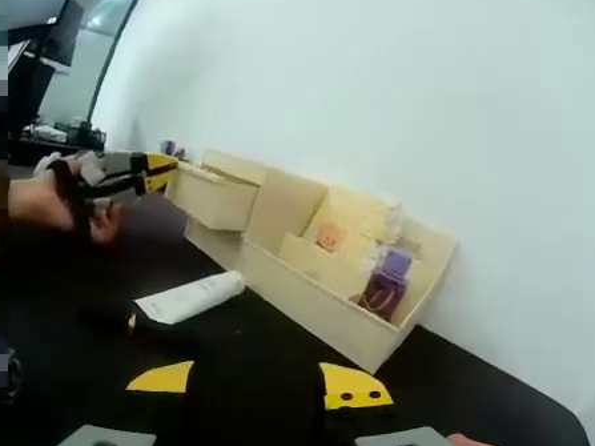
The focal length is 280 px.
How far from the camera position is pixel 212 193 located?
30.5 centimetres

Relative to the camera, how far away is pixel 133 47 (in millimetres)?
1408

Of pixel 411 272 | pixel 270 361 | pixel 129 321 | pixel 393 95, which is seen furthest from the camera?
pixel 393 95

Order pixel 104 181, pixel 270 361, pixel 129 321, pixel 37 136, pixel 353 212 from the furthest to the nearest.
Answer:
pixel 37 136 > pixel 353 212 > pixel 104 181 > pixel 270 361 > pixel 129 321

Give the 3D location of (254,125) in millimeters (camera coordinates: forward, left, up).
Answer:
(654, 99, 238)

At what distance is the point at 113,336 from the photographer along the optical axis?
0.161 m

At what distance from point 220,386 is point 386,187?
15.72 inches

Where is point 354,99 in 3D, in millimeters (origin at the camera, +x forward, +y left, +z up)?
(500, -115, 238)

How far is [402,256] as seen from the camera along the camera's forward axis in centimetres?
26.4

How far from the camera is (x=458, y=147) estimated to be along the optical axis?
0.388 metres

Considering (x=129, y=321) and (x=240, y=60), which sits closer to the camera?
(x=129, y=321)

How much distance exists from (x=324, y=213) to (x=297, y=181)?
72 millimetres

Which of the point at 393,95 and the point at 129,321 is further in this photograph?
the point at 393,95

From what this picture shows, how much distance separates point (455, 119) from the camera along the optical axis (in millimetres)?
390

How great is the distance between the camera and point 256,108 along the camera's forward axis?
25.81 inches

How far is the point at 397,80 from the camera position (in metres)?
0.450

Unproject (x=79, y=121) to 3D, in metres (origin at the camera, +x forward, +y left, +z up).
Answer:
(1.079, 1.118, 0.558)

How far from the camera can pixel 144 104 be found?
110.2 centimetres

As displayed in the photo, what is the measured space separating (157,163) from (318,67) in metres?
0.424

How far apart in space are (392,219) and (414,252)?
65mm

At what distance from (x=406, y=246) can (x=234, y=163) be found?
27.3 cm

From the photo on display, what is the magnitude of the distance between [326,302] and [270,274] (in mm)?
78

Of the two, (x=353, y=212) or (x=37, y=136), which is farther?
(x=37, y=136)
